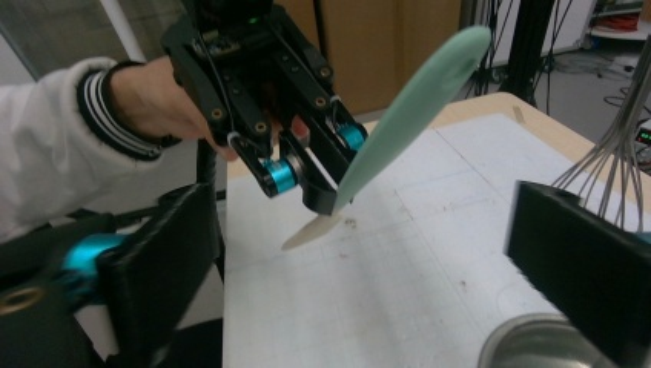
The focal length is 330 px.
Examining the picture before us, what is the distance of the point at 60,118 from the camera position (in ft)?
0.890

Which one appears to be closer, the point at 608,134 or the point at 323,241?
the point at 608,134

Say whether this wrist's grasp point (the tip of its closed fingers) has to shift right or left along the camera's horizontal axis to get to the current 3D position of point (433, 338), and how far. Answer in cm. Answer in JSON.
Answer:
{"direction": "right", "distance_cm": 9.3}

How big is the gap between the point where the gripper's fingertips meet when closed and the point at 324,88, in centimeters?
9.2

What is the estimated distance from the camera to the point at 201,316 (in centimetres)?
108.9

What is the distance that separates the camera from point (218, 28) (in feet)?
0.587

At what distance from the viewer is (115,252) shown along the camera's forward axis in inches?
2.38

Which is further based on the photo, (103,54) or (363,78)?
(103,54)

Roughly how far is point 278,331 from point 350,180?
0.877ft

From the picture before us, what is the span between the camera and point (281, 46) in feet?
0.611

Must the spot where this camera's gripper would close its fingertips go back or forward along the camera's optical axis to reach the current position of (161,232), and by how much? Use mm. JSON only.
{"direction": "back", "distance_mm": 43}

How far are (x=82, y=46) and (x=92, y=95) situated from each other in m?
2.620

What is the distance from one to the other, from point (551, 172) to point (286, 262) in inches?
15.20

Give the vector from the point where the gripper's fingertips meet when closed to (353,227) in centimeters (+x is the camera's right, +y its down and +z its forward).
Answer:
(2.8, 5.1, 32.4)

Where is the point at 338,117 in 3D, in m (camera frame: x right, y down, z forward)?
(0.007, -0.035, 0.178)

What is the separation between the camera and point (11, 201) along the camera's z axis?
0.319m

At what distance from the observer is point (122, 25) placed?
183.4cm

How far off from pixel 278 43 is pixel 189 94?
0.184ft

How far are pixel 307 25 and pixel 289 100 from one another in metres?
1.714

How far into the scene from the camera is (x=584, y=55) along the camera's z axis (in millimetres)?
2185

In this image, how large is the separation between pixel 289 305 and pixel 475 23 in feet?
6.913

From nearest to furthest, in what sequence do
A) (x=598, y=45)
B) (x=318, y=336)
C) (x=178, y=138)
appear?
1. (x=178, y=138)
2. (x=318, y=336)
3. (x=598, y=45)

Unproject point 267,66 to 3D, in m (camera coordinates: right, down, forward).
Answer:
(-0.033, -0.067, 0.191)

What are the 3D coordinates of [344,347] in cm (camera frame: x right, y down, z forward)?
(1.8, 15.8, 31.9)

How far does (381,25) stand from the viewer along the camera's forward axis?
1.725m

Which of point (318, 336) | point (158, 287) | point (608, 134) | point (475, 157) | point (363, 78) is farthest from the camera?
point (363, 78)

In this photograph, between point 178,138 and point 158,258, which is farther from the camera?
point 178,138
